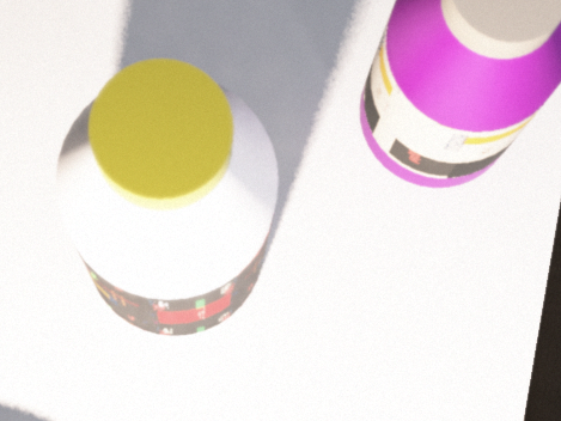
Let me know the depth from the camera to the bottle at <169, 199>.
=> 31.2cm
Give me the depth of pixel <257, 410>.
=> 46.4cm
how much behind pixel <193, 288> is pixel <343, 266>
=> 11.2cm
